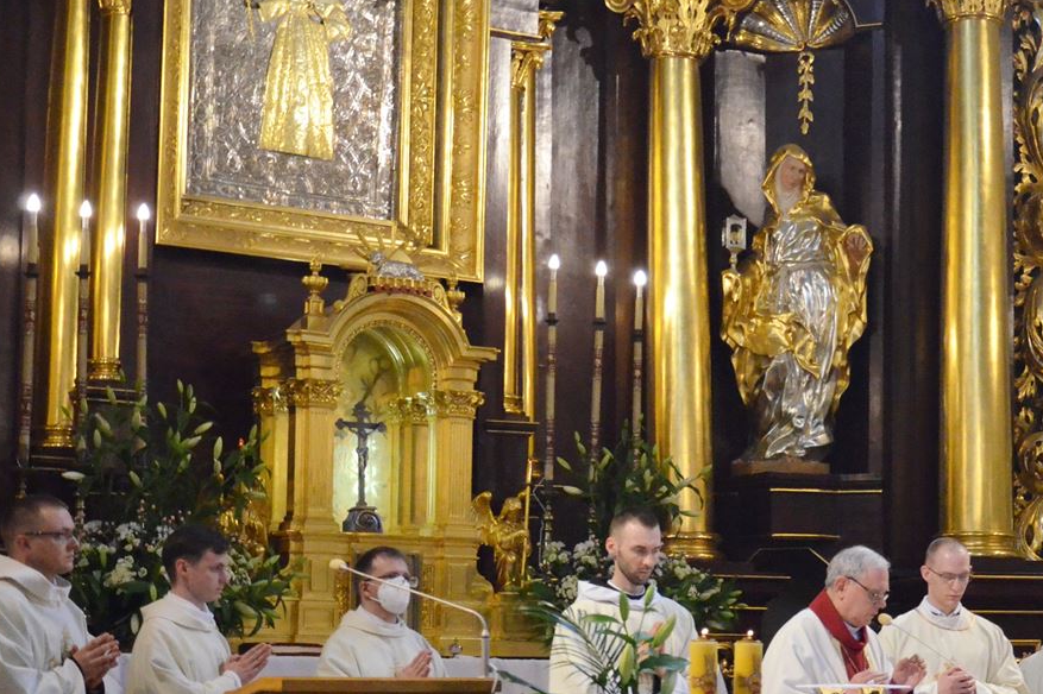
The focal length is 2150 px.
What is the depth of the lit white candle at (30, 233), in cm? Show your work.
Edge pixels: (32, 191), (32, 265)
True size ≈ 32.7 cm
Apparent size = 265 - 191 = 74 px
Depth = focal length * true size / apparent size = 2150 * 32.7 / 74 = 950.1 cm
